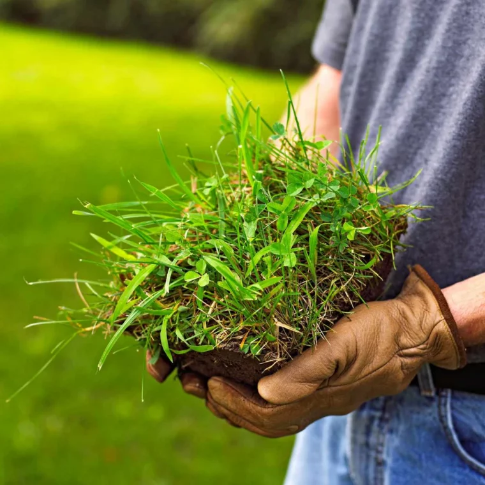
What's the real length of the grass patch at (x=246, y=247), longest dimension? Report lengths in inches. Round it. 12 in
